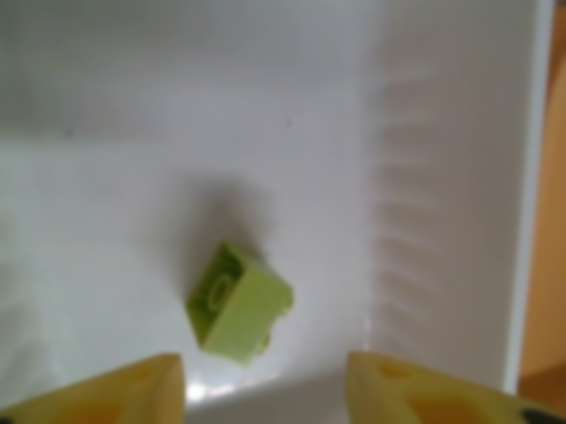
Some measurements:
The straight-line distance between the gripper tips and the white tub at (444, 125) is 10 cm.
